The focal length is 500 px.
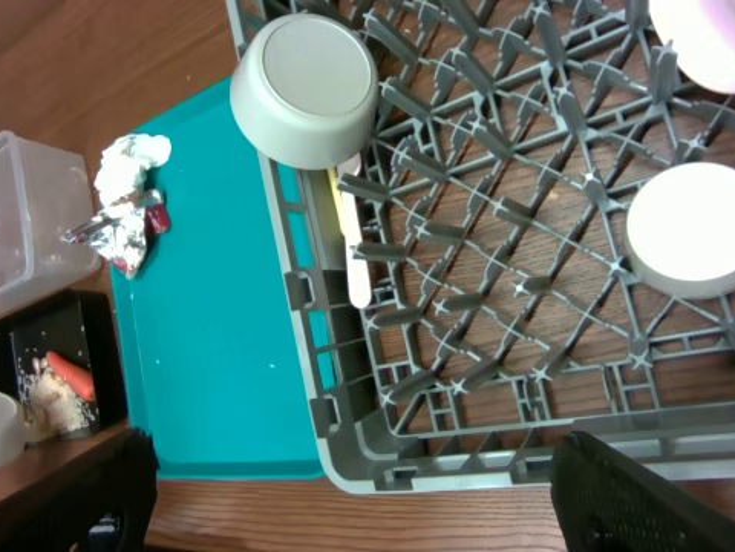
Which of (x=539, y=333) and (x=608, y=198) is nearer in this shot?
(x=608, y=198)

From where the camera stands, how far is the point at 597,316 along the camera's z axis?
357 millimetres

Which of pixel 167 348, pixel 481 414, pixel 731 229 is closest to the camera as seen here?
pixel 731 229

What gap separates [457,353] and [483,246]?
0.089 meters

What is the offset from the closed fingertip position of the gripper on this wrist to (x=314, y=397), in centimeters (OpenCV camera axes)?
(-3.6, 5.5, 27.0)

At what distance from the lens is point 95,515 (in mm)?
73

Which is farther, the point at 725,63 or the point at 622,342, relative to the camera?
the point at 622,342

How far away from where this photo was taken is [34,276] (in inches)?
22.13

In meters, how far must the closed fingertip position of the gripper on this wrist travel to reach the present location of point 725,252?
0.225

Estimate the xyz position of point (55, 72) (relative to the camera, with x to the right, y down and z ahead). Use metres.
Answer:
(-0.449, -0.292, 0.694)

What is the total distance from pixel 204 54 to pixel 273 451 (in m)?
0.441

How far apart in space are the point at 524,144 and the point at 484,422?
0.217 metres

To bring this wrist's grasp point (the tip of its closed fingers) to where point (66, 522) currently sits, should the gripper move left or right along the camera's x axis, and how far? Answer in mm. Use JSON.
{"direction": "left", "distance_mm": 38}

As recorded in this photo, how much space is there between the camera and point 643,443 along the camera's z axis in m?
0.295

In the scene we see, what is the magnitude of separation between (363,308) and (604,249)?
0.188 meters

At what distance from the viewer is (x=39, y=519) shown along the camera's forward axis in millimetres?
60

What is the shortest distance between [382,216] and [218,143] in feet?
0.750

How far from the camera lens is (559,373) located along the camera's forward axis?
367 mm

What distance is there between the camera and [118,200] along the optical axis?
1.878 ft

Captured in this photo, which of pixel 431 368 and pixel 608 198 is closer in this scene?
pixel 608 198

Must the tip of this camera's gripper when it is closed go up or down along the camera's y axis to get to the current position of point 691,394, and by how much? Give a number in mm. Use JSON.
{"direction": "down", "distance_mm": 44}

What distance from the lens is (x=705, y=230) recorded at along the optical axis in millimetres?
239

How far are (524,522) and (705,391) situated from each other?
0.532 ft

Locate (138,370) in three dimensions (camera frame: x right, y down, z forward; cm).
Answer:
(-28.2, 11.6, 60.3)

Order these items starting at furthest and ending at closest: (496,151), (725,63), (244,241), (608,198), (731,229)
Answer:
(244,241)
(496,151)
(608,198)
(725,63)
(731,229)

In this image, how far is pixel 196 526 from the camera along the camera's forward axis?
1.832 feet

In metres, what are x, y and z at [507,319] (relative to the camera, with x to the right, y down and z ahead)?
(0.108, 0.034, 0.388)
